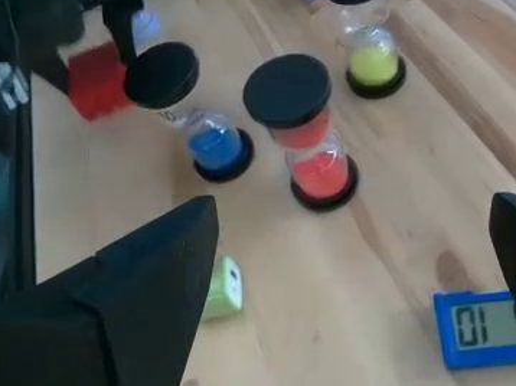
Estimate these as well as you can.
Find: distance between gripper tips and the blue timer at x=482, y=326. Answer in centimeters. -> 16.4 centimetres from the fingertips.
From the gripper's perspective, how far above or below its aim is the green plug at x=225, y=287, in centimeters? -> The green plug at x=225, y=287 is 11.9 centimetres down.
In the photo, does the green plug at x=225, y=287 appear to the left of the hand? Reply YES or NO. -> YES
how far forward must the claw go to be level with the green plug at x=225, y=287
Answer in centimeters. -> Approximately 11.9 centimetres.
